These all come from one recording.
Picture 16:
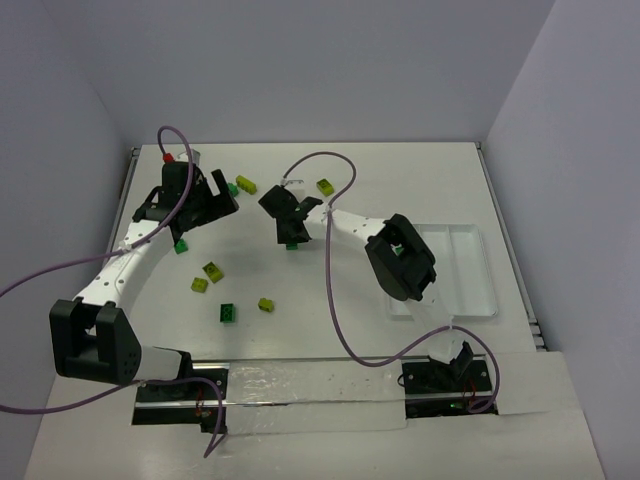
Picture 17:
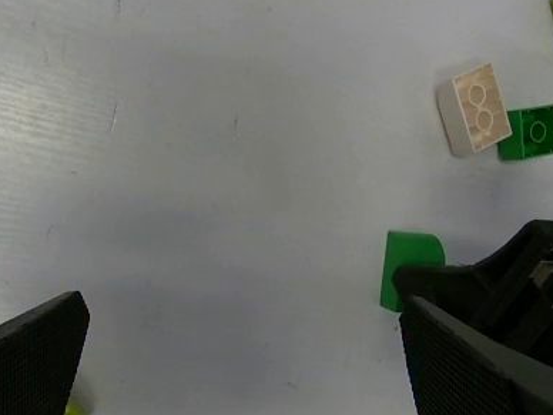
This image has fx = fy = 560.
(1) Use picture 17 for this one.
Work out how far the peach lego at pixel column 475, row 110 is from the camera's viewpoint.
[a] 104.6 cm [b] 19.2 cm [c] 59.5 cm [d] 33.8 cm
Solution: d
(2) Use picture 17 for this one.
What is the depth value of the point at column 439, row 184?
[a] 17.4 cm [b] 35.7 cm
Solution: b
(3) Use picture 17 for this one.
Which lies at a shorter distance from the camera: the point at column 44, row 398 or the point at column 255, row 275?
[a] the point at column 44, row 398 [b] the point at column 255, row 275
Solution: a
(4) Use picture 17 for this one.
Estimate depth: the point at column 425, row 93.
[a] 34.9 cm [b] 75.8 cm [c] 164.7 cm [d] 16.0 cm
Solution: a
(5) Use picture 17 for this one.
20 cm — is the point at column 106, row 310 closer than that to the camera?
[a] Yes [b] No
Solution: b
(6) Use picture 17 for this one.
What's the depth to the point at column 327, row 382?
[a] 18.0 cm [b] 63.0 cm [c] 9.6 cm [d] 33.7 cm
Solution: d
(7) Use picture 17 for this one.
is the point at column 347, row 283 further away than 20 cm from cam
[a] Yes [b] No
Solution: a
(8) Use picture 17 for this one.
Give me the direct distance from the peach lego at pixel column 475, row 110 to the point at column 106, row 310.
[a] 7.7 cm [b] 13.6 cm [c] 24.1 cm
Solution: c
